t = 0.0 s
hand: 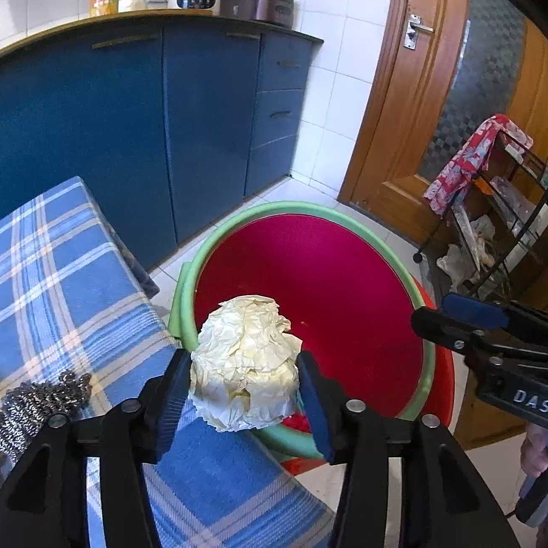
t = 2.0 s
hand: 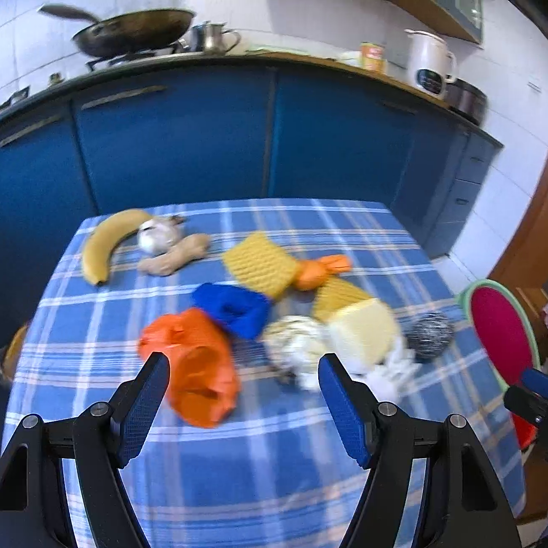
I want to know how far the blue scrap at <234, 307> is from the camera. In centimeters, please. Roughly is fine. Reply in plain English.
From the viewpoint of this photo, the blue scrap at <234, 307> is 20 cm away.

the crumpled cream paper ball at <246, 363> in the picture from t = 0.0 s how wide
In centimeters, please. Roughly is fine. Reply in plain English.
For the crumpled cream paper ball at <246, 363> in the picture from t = 0.0 s, the width is 4 cm.

